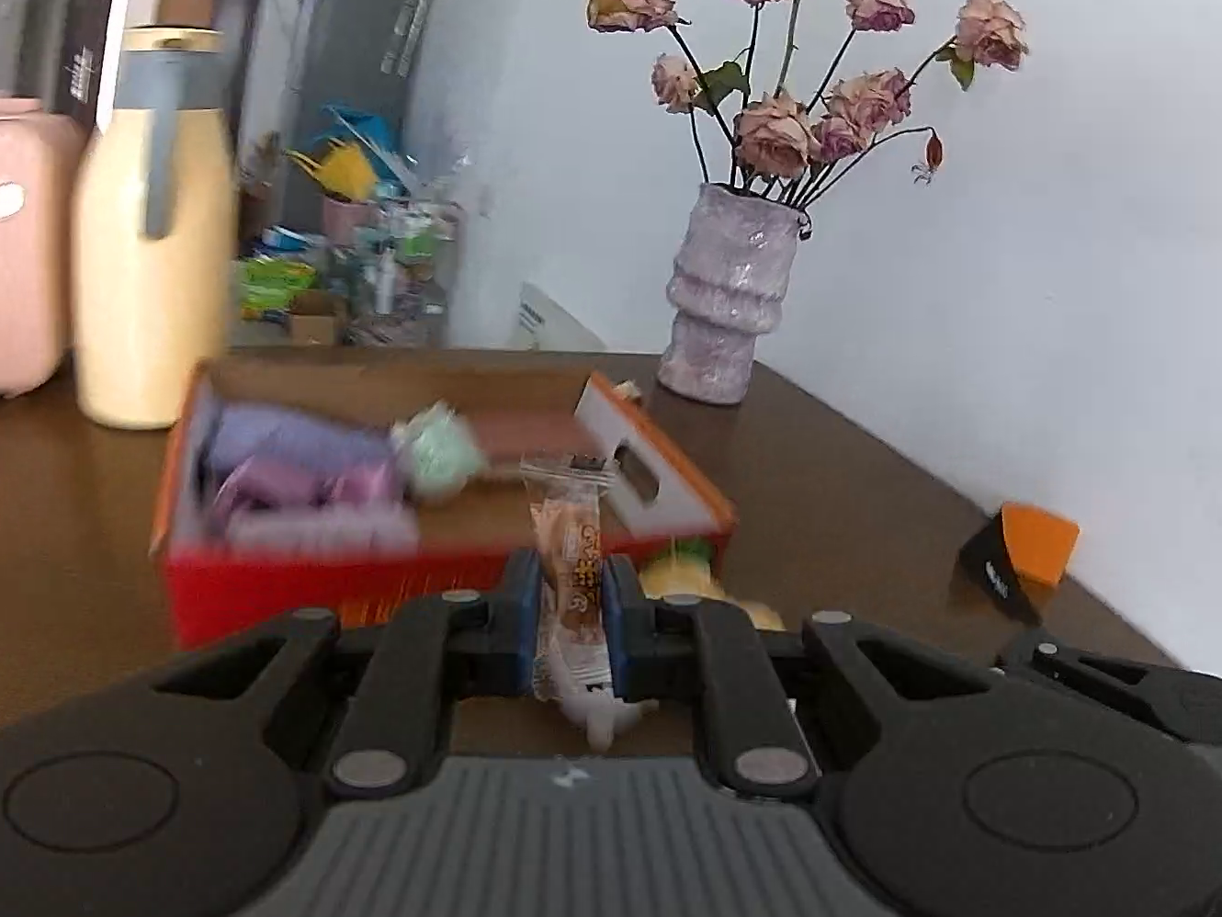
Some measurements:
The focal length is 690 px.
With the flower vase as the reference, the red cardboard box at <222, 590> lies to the left in the picture.
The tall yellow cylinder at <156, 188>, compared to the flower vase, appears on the left side in the image.
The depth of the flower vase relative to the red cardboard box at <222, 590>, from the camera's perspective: farther.
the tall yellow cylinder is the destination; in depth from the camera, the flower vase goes closer
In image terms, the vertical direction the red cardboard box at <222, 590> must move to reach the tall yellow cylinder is up.
